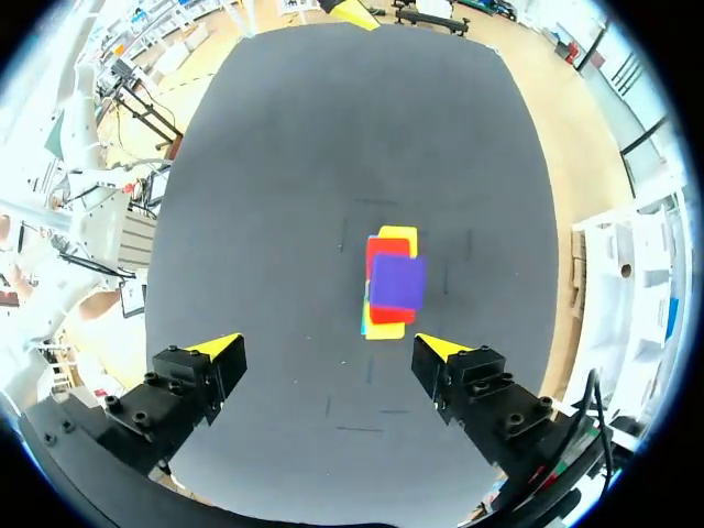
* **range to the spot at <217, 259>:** 29.8 centimetres
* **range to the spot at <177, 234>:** 31.3 centimetres
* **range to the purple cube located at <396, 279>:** 14.5 centimetres
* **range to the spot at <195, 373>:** 6.2 centimetres
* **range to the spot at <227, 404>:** 27.0 centimetres
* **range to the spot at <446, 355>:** 7.5 centimetres
